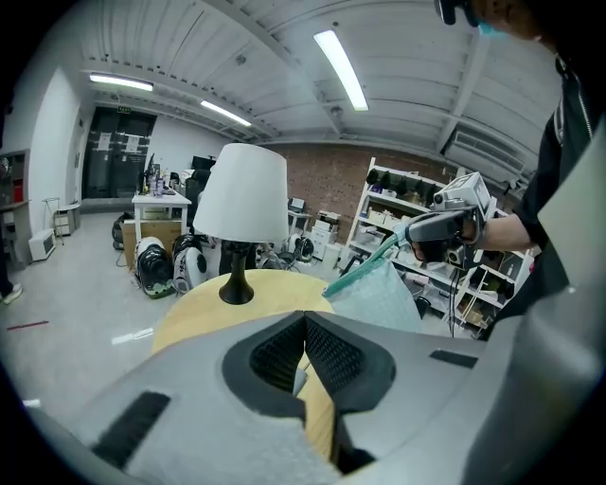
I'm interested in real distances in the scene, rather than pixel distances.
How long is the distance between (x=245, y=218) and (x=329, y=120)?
3.237m

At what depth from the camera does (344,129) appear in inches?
108.49

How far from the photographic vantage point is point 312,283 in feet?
1.826

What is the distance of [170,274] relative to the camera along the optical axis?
3.792 feet

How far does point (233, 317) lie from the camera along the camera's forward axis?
0.298 metres

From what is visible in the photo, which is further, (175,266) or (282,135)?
(282,135)

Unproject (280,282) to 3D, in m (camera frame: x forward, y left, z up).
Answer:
(0.498, 0.081, -0.147)

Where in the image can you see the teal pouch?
[379,290]

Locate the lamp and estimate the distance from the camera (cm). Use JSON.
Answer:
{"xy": [239, 199], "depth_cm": 22.0}

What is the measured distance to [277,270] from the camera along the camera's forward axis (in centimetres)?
57.3

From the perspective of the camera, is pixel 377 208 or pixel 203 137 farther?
pixel 203 137

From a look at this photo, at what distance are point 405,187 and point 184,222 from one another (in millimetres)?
2975

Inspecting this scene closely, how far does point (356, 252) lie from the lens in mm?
2452

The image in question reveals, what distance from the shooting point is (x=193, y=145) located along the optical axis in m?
3.196

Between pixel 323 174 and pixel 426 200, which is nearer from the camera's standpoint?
pixel 426 200

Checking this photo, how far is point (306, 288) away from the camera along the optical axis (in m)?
0.509

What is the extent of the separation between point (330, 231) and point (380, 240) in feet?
3.080

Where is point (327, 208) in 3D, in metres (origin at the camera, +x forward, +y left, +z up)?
(3.243, -0.553, 0.763)

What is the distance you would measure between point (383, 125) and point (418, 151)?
85.7cm
